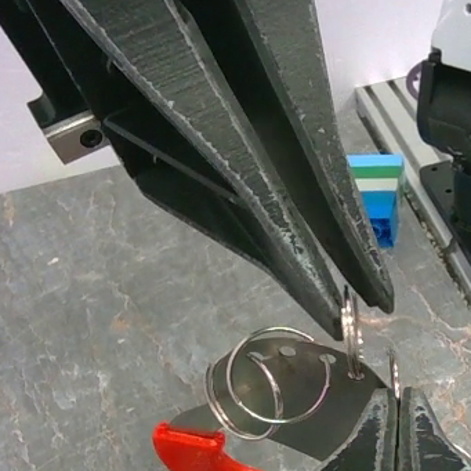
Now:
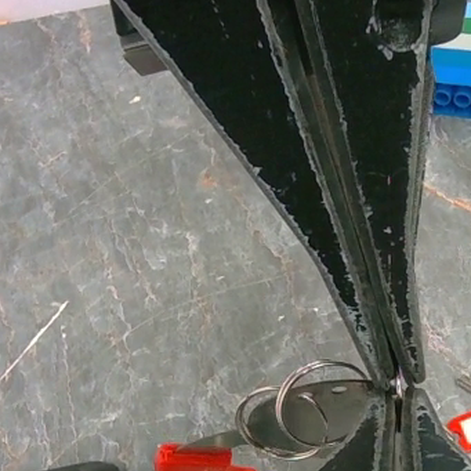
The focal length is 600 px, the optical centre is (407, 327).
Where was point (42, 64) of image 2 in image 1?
out of view
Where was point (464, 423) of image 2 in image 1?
out of view
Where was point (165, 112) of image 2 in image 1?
[82, 268]
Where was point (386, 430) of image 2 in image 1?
on the gripper
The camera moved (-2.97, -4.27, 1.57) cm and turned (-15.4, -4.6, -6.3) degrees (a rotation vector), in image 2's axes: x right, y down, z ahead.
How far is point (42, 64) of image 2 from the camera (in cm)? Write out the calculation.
In image 1: out of view, so can't triangulate
Depth ≈ 54.5 cm
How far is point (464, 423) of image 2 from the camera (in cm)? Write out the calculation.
In image 1: out of view, so can't triangulate
Depth ≈ 35.1 cm
